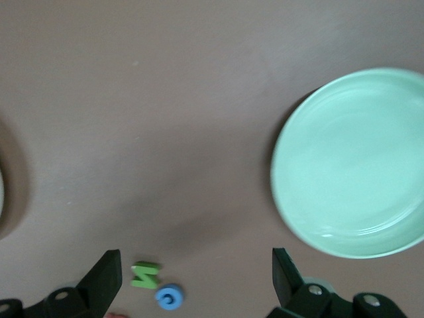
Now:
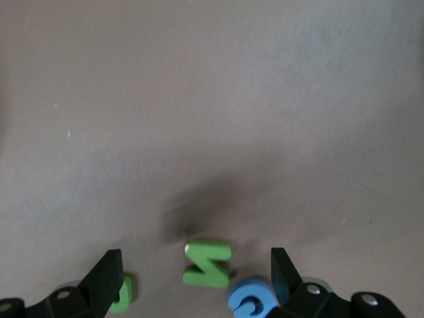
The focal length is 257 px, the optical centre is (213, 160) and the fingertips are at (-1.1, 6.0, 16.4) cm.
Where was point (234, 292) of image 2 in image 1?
[158, 291]
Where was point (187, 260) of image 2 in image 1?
[132, 273]
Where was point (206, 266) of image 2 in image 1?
[144, 277]
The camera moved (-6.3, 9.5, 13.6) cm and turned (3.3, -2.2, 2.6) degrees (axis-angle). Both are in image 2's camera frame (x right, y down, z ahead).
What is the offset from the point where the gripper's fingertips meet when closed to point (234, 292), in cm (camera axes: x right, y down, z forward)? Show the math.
Match in image 1: (158, 291)
Lens distortion: small
Without the rotation = (158, 291) rotated by (-3.3, 2.2, -2.6) degrees = (173, 311)
Disparity in x = 173 - 234 = -61 px
Pixels from centre = 173 - 213 = -40 px
Depth = (focal length · move right - pixels from centre · move ahead) / disparity = (257 · (-6.3) - (-40) · 13.6) / (-61) = (-1619.1 - (-544)) / (-61) = -1075.1 / (-61) = 17.6 cm
Right of the camera = (x - centre x) · depth / focal length = (234 - 213) · 17.6 / 257 = 1.4 cm
Down from the camera = (y - centre y) · depth / focal length = (292 - 160) · 17.6 / 257 = 9.0 cm
From the fingertips = (right, down, depth) - fingertips = (1.4, 9.0, 17.6) - (-1.1, 6.0, 16.4) = (2.5, 3.0, 1.2) cm
Between the fingers? no
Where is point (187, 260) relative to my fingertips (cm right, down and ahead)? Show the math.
Match in image 1: (132, 273)
Lens distortion: small
Without the rotation = (132, 273) rotated by (-3.3, 2.2, -2.6) degrees = (146, 293)
Disparity in x = 146 - 187 = -41 px
Pixels from centre = 146 - 213 = -67 px
Depth = (focal length · move right - pixels from centre · move ahead) / disparity = (257 · (-6.3) - (-67) · 13.6) / (-41) = (-1619.1 - (-911.2)) / (-41) = -707.9 / (-41) = 17.3 cm
Right of the camera = (x - centre x) · depth / focal length = (187 - 213) · 17.3 / 257 = -1.8 cm
Down from the camera = (y - centre y) · depth / focal length = (260 - 160) · 17.3 / 257 = 6.7 cm
From the fingertips = (right, down, depth) - fingertips = (-1.8, 6.7, 17.3) - (-1.1, 6.0, 16.4) = (-0.7, 0.7, 0.9) cm
Between the fingers? maybe
